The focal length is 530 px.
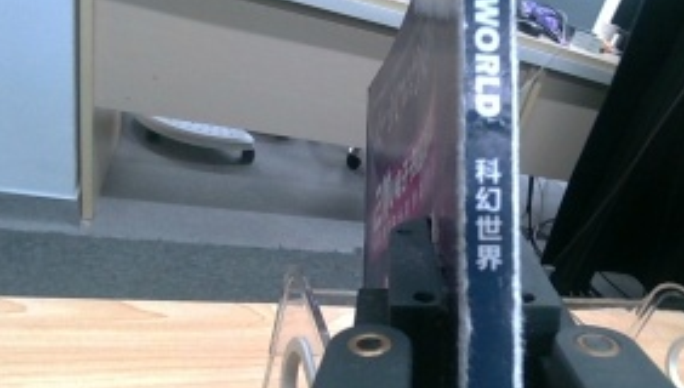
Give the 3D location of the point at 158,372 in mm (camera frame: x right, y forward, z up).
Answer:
(-114, 336, -113)

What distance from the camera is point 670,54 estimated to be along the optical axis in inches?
51.86

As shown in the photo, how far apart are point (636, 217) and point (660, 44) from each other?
0.472 meters

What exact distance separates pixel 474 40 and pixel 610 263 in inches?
65.48

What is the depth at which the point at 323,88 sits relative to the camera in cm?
140.6

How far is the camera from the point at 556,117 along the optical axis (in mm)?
1580

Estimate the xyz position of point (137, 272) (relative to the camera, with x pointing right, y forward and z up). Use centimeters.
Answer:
(-48.7, 130.7, -19.2)

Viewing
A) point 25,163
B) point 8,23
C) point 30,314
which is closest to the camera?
point 30,314

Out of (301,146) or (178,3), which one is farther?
(301,146)

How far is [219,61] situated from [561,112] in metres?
0.995

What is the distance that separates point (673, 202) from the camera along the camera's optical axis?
143.2 centimetres

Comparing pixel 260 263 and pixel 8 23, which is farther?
pixel 260 263

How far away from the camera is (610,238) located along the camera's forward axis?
1.467 meters

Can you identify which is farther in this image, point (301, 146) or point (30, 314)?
point (301, 146)

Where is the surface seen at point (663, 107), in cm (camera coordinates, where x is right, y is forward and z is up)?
(83.5, 130.4, 22.6)

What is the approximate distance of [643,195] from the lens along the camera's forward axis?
1409mm

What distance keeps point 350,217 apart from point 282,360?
156.7cm

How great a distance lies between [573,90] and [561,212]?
368mm

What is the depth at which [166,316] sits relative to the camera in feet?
1.246

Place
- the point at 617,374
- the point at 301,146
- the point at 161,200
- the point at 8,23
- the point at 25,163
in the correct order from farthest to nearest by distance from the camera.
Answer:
the point at 301,146
the point at 161,200
the point at 25,163
the point at 8,23
the point at 617,374

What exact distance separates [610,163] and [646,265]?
0.380 metres

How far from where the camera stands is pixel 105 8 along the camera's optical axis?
4.053 ft

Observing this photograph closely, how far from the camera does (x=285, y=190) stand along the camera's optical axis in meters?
1.849
